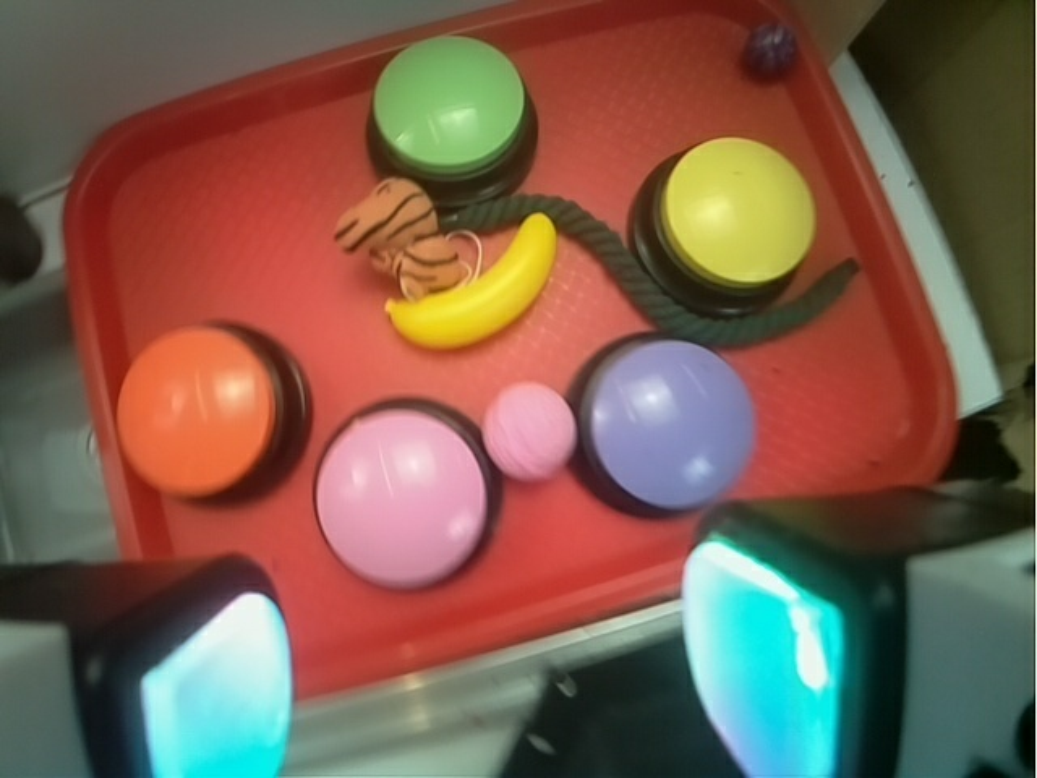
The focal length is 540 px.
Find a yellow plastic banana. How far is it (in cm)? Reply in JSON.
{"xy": [459, 316], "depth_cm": 24.2}
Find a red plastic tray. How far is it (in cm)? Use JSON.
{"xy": [206, 201], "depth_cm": 27.0}
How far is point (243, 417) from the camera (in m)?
0.228
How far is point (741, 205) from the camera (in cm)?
23.2
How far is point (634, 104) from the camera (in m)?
0.280
